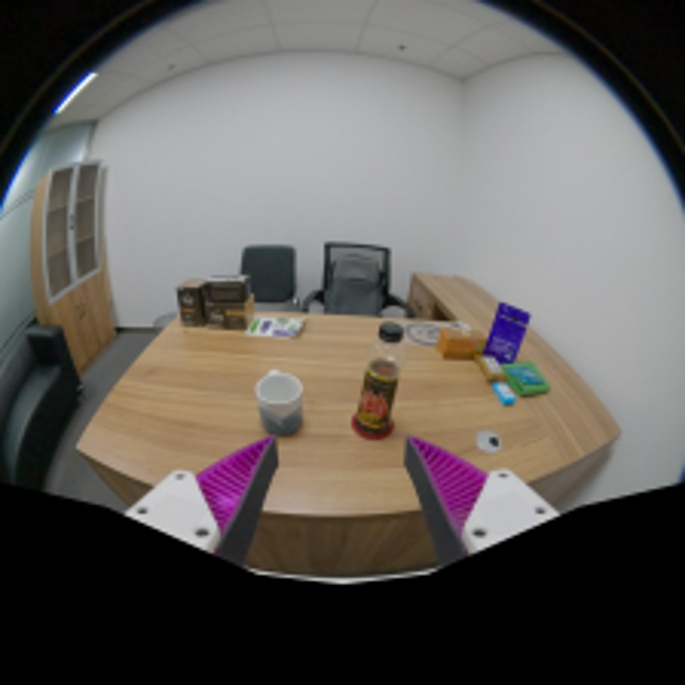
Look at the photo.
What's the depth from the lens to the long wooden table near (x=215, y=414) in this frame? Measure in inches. 20.4 in from the camera.
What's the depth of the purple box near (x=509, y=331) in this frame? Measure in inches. 30.3 in from the camera.
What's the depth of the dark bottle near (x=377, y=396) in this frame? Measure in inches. 18.2 in from the camera.
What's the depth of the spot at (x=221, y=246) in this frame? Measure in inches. 71.5 in from the camera.
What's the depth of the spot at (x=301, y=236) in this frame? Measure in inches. 72.9 in from the camera.
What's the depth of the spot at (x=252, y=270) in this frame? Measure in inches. 66.5 in from the camera.
